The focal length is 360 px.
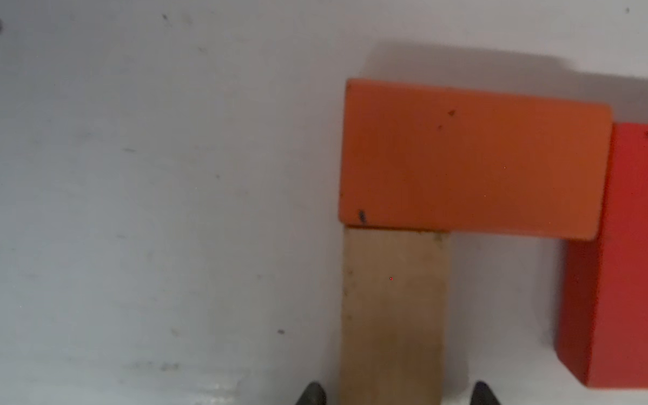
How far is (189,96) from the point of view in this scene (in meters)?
0.095

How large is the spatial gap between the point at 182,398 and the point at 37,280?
4.5 centimetres

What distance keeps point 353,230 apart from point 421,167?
20 millimetres

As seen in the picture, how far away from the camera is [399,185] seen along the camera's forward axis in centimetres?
7.7

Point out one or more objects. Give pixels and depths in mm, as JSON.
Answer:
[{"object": "red block", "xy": [642, 258], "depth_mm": 72}, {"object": "orange block", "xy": [473, 160], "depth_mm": 75}, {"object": "tan stem block", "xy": [392, 354], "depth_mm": 84}, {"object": "bench", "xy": [102, 213], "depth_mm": 102}]

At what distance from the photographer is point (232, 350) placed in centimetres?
10.4

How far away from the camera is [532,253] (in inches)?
3.54

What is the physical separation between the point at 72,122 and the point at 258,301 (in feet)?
0.195

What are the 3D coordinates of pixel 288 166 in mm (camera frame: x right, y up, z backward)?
(-8, 9, -95)

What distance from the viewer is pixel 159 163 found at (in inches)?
3.88

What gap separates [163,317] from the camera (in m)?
0.104

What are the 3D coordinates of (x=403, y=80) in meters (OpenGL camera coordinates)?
(0.020, 0.028, -0.088)

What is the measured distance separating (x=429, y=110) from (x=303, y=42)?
36 millimetres

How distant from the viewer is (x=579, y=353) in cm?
8.1

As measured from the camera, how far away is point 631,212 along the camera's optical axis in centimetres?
7.1

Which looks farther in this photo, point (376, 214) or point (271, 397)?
point (271, 397)

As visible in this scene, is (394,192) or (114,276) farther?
(114,276)
